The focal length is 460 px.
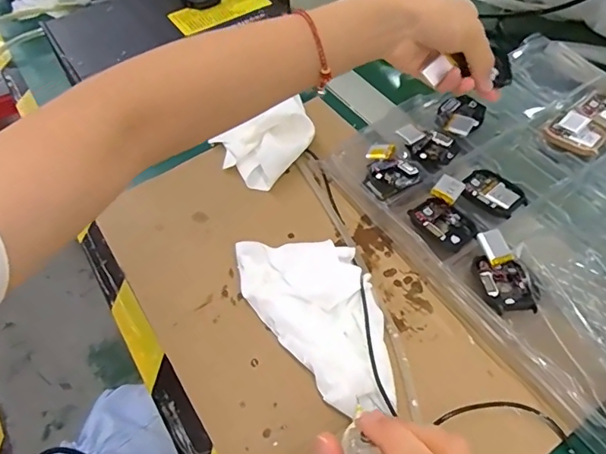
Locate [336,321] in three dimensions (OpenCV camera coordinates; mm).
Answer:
(24, 69, 340)

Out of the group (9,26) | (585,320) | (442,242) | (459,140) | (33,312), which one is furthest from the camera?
(33,312)

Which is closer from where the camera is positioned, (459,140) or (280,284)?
(280,284)

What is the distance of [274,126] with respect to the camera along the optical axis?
17.53 inches

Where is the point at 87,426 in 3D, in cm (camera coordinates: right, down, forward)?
(-24.5, 22.6, 52.3)

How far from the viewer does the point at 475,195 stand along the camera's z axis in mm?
406

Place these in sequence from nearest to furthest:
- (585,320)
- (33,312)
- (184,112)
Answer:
1. (184,112)
2. (585,320)
3. (33,312)

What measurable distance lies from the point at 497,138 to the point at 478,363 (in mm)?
213

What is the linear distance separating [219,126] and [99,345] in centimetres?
98.4

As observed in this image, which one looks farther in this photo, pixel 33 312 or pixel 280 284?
pixel 33 312

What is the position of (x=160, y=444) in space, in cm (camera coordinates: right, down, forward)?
(-15.5, 23.7, 50.5)

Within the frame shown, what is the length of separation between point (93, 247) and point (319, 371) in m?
0.230

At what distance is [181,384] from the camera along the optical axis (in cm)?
33.9

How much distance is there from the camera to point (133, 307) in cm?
37.2

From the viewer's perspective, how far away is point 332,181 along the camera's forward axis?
438mm

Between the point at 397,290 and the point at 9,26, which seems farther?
the point at 9,26

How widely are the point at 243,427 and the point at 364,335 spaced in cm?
10.5

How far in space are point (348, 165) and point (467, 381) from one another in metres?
0.204

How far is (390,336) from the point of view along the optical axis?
0.344 m

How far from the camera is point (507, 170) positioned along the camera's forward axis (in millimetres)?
420

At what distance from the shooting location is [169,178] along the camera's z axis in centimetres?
45.4

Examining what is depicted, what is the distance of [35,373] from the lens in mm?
1145

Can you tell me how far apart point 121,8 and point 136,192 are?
0.268 meters
